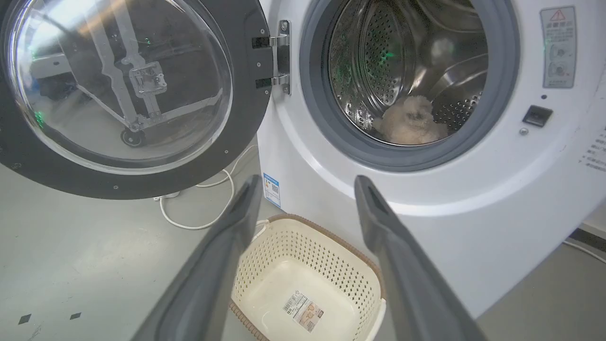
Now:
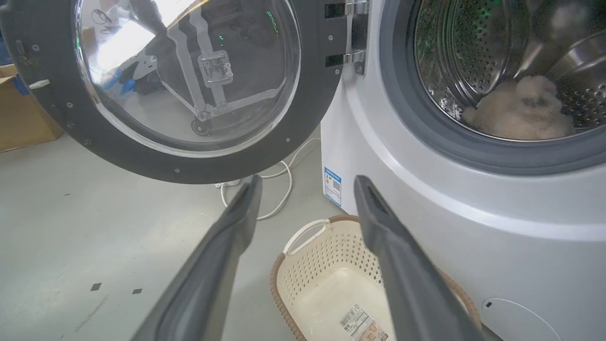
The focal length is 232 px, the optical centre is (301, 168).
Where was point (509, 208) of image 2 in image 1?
[399, 196]
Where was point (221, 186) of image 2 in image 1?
[160, 198]
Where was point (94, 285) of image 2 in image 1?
[22, 318]
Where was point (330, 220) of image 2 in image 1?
[269, 220]
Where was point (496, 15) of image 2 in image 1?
[394, 43]
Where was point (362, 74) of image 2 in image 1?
[288, 93]
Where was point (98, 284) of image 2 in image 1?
[27, 316]
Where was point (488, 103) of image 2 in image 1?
[388, 115]
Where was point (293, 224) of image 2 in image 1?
hidden
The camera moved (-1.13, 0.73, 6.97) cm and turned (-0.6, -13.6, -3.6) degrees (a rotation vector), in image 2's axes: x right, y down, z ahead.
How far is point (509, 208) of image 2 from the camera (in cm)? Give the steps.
Match in image 1: (399, 196)
Lens distortion: too large to triangulate
Depth by eye ≈ 31.3 cm
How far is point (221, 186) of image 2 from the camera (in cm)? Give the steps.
Match in image 1: (160, 198)
Lens distortion: small
Without the rotation = (160, 198) rotated by (0.6, 13.6, 3.6) degrees = (226, 186)
Shift in x = 226 − 221 = 5 px, too small to triangulate
Depth by eye ≈ 83.9 cm
